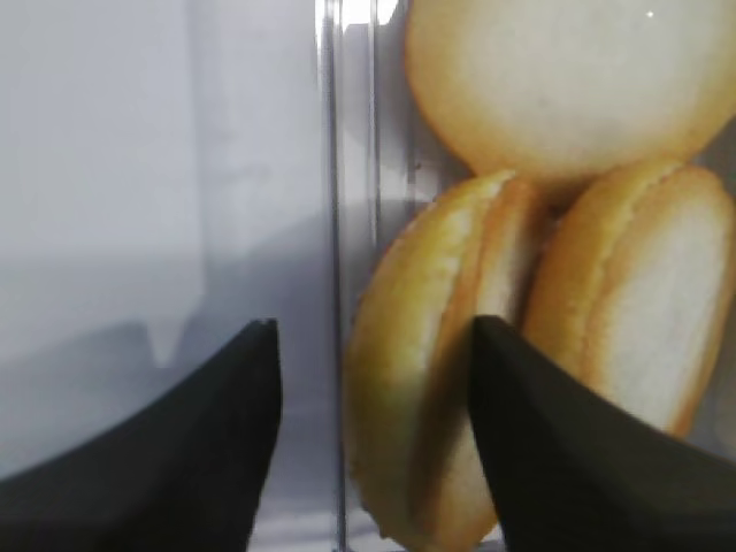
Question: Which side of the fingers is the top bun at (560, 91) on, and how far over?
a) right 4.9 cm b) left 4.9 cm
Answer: a)

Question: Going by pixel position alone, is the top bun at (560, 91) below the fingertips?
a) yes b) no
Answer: b)

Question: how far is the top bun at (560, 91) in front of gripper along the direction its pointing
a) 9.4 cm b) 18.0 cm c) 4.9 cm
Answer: c)

